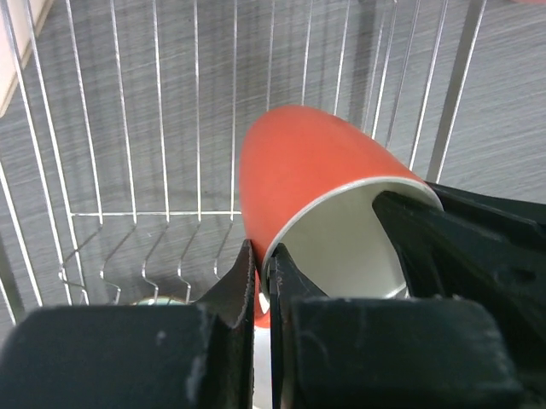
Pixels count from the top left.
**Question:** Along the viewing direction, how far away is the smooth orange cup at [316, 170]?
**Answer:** It's 12.7 centimetres away.

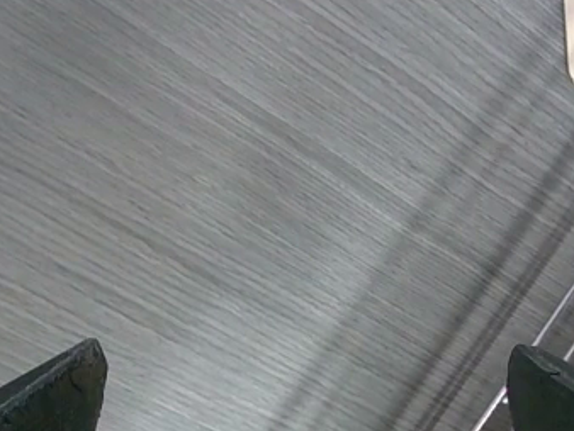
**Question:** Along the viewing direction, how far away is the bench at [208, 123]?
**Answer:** It's 27.3 centimetres away.

